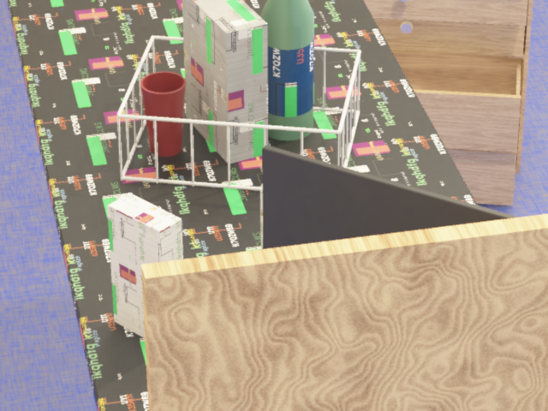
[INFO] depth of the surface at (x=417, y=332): 1.65 meters
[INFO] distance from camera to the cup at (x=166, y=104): 2.76 meters
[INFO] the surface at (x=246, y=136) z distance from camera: 2.79 meters
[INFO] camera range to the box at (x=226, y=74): 2.72 meters
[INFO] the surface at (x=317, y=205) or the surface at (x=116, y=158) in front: The surface at (x=317, y=205)
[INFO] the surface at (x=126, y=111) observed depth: 2.75 meters
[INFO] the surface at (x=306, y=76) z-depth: 2.81 meters
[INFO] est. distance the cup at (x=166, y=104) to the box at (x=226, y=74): 0.10 meters
